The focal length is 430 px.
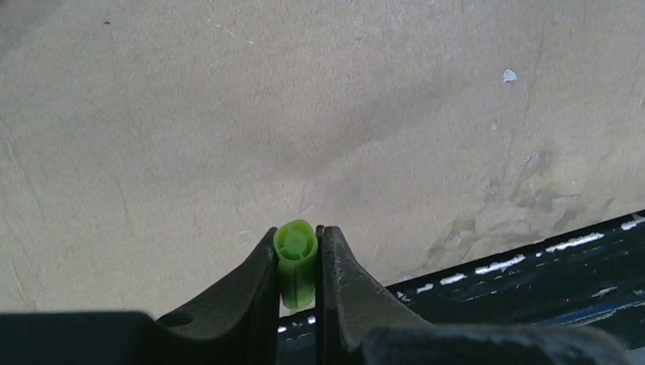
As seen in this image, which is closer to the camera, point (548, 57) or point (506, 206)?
point (548, 57)

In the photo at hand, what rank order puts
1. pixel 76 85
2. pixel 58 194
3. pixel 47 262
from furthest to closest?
pixel 47 262
pixel 58 194
pixel 76 85

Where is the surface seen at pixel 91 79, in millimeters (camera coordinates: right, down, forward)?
(-78, -35, 145)

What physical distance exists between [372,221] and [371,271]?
0.109ft

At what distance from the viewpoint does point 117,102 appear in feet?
0.49

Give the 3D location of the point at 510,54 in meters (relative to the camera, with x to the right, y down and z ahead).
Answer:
(0.069, -0.047, 0.154)

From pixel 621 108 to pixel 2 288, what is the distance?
28.0 centimetres

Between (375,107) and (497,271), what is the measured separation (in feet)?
0.38

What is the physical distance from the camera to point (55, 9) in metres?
0.13

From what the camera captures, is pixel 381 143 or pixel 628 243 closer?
pixel 381 143

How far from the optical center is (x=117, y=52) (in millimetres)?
140

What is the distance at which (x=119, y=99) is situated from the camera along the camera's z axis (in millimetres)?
150

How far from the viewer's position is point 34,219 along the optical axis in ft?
0.58

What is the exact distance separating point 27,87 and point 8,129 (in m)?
0.02

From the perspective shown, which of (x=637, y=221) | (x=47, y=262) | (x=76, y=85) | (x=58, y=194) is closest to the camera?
(x=76, y=85)

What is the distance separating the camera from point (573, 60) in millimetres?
158

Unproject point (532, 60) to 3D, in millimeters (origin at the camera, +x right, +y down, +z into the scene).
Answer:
(78, -45, 156)

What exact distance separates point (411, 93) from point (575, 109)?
7.1 cm

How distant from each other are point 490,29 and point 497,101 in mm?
30

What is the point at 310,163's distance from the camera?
0.17 m

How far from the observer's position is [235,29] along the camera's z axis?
13.9 cm

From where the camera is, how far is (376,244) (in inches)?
8.03

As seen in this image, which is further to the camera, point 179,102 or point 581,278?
point 581,278
